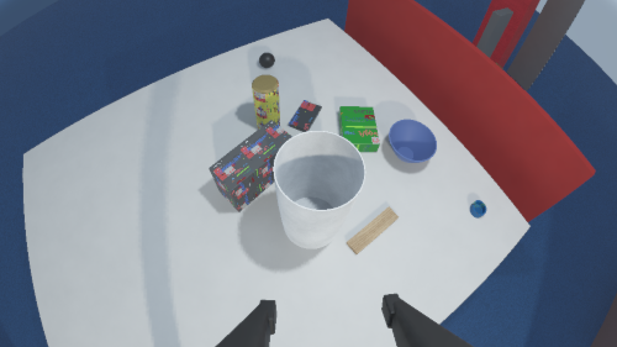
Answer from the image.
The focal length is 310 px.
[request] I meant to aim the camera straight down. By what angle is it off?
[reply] 29 degrees
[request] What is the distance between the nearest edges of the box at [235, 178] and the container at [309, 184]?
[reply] 5.3 centimeters
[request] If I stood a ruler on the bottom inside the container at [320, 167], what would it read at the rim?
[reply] 20.3 centimeters
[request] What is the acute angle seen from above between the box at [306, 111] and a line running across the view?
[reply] 65 degrees
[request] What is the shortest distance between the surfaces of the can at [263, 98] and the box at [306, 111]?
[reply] 1.8 centimeters
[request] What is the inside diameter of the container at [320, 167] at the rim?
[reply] 11.8 centimeters
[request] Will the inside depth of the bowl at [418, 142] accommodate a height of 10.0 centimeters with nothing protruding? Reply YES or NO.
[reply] NO
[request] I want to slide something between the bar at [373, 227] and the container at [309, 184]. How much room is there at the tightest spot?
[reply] 2.3 centimeters
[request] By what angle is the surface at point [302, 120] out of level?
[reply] 1 degree
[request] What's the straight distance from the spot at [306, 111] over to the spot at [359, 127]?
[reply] 13.0 centimeters
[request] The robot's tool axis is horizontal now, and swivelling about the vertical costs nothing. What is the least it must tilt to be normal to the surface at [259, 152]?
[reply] 90 degrees
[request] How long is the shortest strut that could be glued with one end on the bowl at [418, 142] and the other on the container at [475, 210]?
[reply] 14.0 centimeters
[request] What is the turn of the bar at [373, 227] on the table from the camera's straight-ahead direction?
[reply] 46 degrees
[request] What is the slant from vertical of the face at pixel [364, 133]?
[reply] 90 degrees
